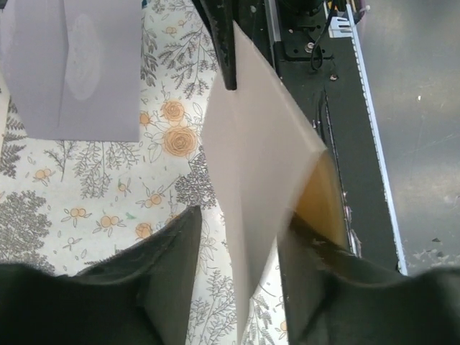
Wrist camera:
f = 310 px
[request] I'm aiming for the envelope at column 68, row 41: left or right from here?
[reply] left
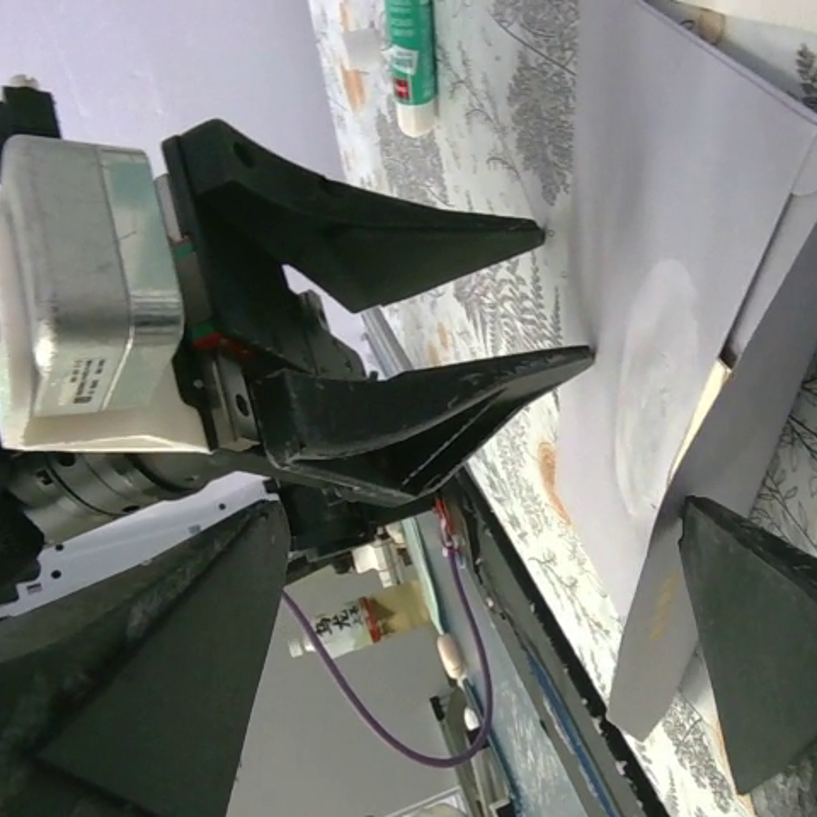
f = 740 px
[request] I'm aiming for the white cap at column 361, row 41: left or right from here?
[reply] left
